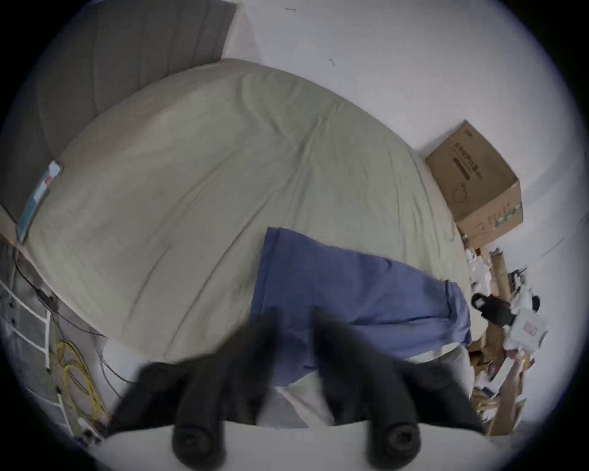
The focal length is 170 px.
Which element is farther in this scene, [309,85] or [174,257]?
[309,85]

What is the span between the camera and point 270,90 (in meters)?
0.426

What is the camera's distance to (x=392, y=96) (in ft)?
2.290

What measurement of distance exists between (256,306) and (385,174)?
475mm

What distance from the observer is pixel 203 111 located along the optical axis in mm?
270

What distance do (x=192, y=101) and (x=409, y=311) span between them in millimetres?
613

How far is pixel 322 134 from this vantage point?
1.271 feet

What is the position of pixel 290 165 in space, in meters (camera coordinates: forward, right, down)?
(0.283, -0.007, -0.121)

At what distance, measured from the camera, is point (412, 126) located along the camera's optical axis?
0.824 metres

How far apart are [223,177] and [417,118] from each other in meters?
1.235

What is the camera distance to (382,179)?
1.348 ft

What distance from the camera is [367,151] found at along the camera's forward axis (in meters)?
0.461

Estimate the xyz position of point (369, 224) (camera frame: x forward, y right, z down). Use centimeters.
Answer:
(30.2, 13.6, -2.3)

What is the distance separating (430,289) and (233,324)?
1.233 ft

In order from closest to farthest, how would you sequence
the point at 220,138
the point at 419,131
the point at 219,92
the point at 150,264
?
the point at 150,264 < the point at 220,138 < the point at 219,92 < the point at 419,131

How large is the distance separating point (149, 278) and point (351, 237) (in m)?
0.274

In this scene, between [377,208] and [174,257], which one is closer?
[174,257]

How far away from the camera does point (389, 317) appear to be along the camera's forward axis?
222 millimetres

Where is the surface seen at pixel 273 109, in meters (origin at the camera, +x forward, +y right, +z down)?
(0.364, -0.054, -0.320)

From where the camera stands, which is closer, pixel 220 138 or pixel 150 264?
pixel 150 264

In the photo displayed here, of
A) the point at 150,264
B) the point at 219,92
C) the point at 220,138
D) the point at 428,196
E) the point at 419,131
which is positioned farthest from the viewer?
the point at 419,131

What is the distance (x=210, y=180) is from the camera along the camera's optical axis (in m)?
0.209

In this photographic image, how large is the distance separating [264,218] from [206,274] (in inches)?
3.86
